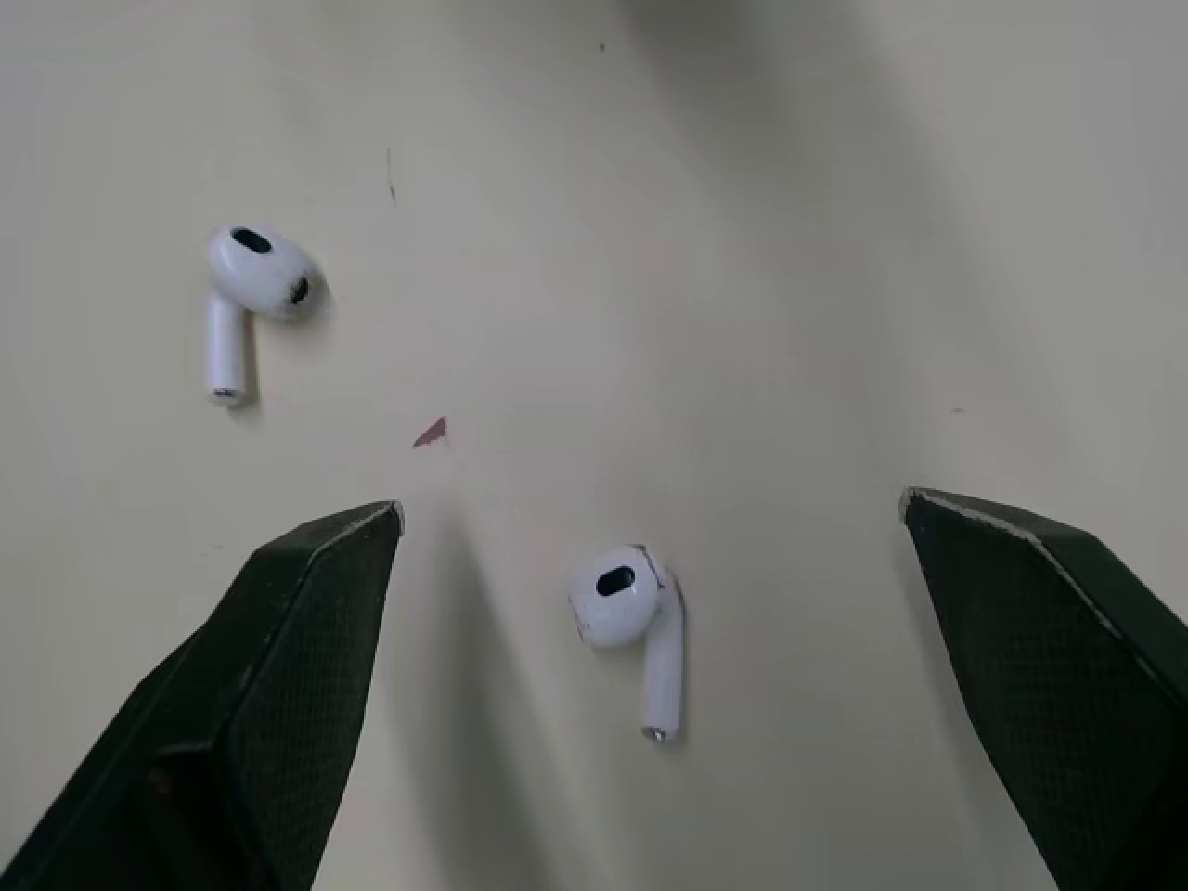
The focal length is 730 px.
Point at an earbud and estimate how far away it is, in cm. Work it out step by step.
Location: (624, 598)
Edge pixels: (595, 559), (683, 694)
Span in pixels = √((683 - 595)² + (694 - 559)²) = 161 px
True span ≈ 2.5 cm
Depth = focal length · true span / span in pixels = 730 · 2.5 / 161 = 11.3 cm
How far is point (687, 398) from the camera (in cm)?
12.3
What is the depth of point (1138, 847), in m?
0.061
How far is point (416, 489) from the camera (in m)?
0.123
